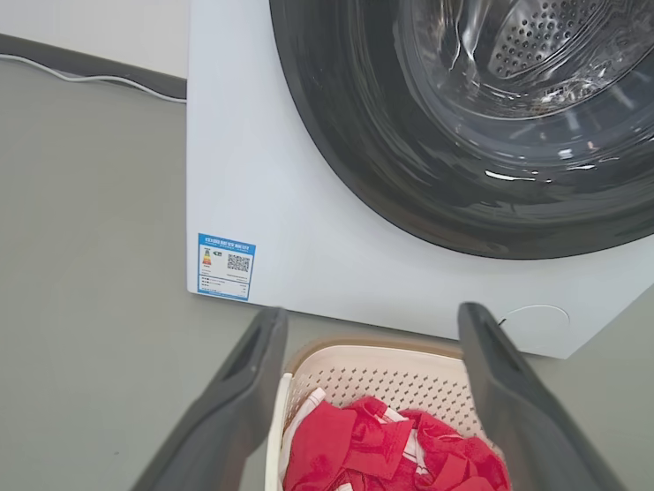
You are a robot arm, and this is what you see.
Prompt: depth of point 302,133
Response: About 43.5 cm.

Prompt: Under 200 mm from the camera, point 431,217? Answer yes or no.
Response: No.

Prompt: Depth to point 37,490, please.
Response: I'd estimate 45.7 cm.

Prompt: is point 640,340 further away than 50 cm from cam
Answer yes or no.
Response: Yes.

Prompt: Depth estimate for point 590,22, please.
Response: Around 37.6 cm.

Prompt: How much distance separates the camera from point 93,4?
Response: It's 95.3 cm away.

